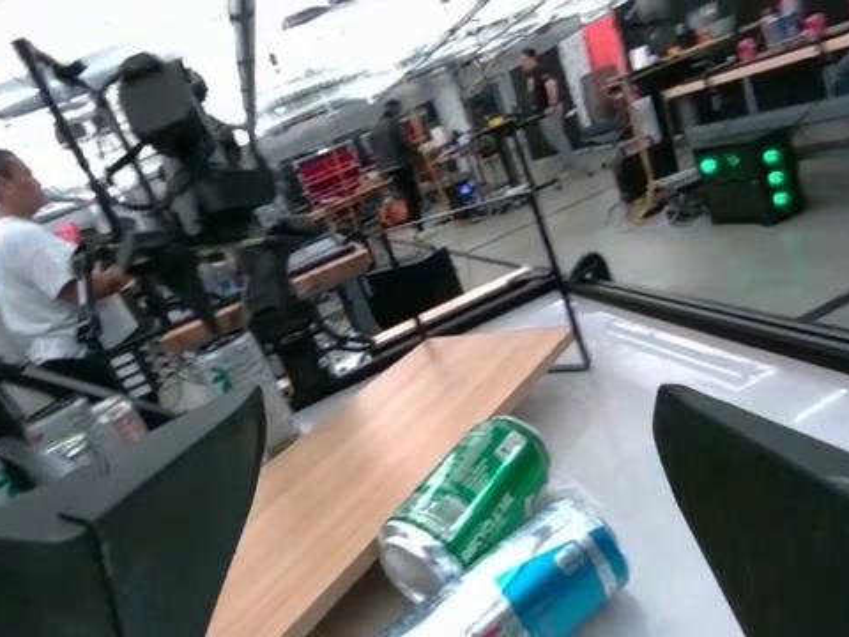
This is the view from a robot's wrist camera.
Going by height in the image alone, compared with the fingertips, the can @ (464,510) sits lower.
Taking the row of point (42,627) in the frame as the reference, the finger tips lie above it.
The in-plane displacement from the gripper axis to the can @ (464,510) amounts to 1 inch right and 7 inches down.
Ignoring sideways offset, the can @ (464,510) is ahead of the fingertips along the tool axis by 7 inches.
